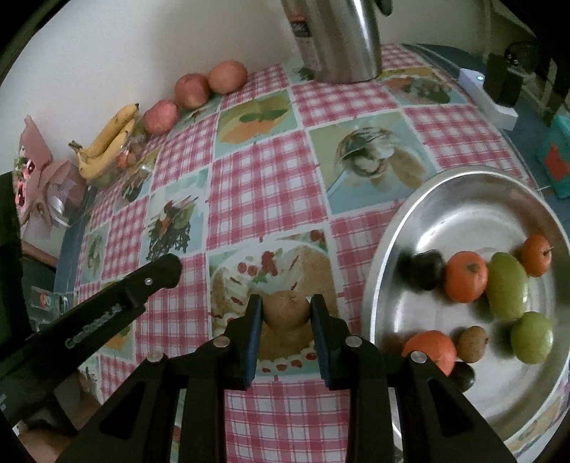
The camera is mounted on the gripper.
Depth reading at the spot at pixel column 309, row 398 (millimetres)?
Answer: Depth: 135 mm.
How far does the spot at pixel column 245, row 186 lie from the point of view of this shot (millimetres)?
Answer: Its depth is about 222 mm.
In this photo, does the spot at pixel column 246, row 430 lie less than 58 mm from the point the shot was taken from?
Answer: nope
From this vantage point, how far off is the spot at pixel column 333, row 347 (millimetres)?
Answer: That's 78 mm.
